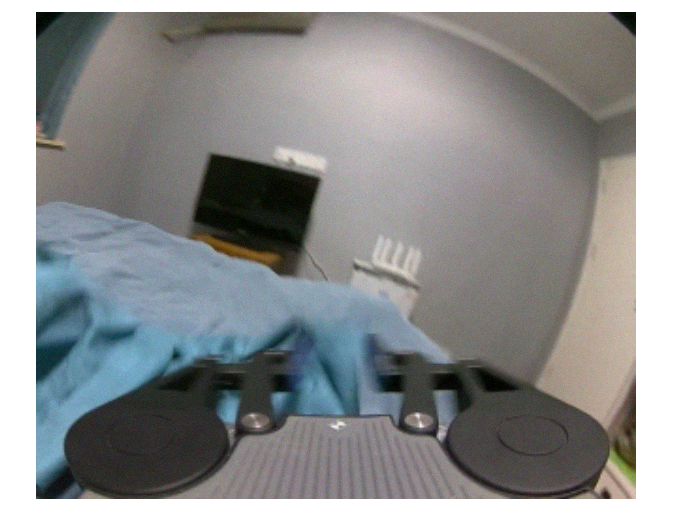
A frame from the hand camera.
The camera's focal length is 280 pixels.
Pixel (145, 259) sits 0.62 m from the camera.
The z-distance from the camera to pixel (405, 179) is 1.84 m.
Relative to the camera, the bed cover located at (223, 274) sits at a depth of 0.71 m.
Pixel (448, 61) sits 1.68 m from the camera.
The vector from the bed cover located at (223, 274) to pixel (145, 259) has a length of 0.23 m.
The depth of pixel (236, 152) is 1.80 m.
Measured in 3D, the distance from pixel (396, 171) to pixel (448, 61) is 1.16 m.
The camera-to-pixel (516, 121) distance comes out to 1.76 m.
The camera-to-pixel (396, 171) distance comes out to 1.83 m.
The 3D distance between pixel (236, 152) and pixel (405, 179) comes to 1.23 m.
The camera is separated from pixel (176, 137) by 1.76 m.
